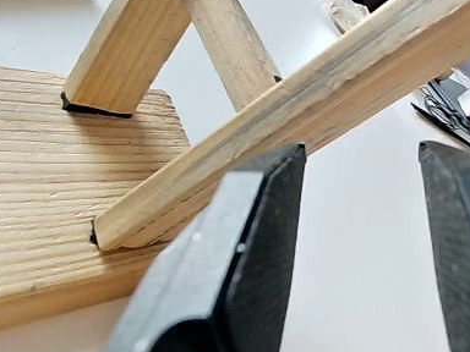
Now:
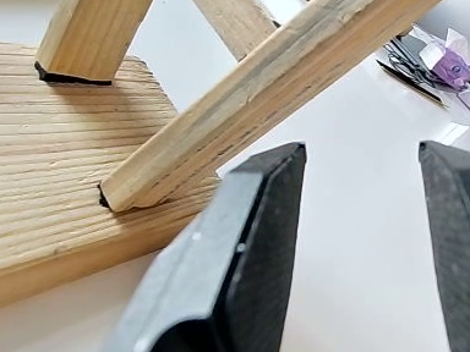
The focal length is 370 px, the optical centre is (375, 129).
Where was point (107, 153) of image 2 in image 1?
[109, 187]
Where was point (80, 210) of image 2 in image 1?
[67, 246]
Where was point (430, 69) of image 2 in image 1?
[467, 115]
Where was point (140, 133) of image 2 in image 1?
[147, 168]
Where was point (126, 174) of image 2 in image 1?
[117, 214]
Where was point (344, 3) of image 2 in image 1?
[336, 69]
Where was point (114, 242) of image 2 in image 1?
[95, 282]
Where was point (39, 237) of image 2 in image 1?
[20, 272]
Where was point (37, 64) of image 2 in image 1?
[63, 94]
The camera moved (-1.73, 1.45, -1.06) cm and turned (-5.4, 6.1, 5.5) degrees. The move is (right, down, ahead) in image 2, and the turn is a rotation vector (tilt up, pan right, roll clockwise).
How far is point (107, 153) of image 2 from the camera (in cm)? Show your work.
Match in image 1: (109, 187)
Lens distortion: small
Without the rotation = (109, 187) rotated by (5.4, -6.1, -5.5) degrees = (54, 184)
Shift in x = 54 - 107 = -53 px
Pixels from centre = 54 - 375 = -321 px
Depth = (focal length × move right - pixels from centre × move ahead) / shift = (370 × (-1.73) - (-321) × (-1.06)) / (-53) = (-640.1 - 340.26) / (-53) = -980.36 / (-53) = 18.5 cm
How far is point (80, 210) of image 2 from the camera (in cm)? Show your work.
Match in image 1: (67, 246)
Lens distortion: small
Without the rotation = (67, 246) rotated by (5.4, -6.1, -5.5) degrees = (17, 251)
Shift in x = 17 - 80 = -63 px
Pixels from centre = 17 - 375 = -358 px
Depth = (focal length × move right - pixels from centre × move ahead) / shift = (370 × (-1.73) - (-358) × (-1.06)) / (-63) = (-640.1 - 379.48) / (-63) = -1019.58 / (-63) = 16.2 cm
